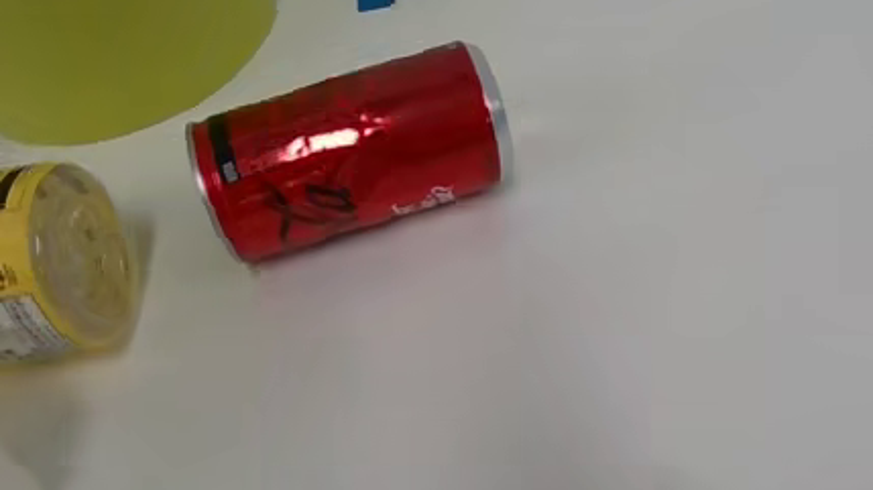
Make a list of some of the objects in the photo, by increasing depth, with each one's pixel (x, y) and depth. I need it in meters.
- yellow plastic container: [68, 273]; 0.254 m
- red soda can: [369, 147]; 0.265 m

